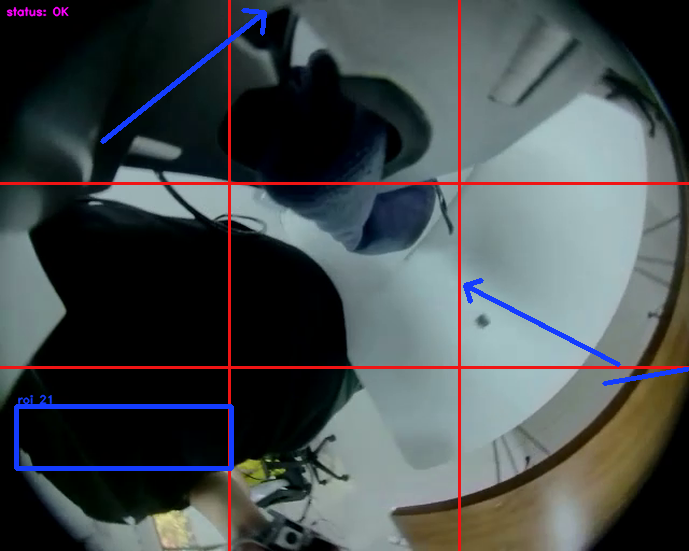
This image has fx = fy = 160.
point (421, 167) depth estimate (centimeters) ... 7.1
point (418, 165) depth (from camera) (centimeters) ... 7.0
